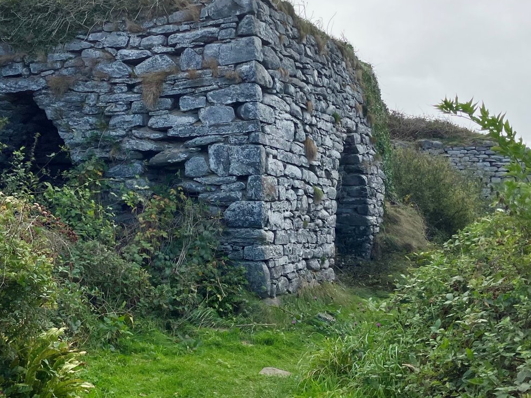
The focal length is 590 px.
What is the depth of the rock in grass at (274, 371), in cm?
501.6
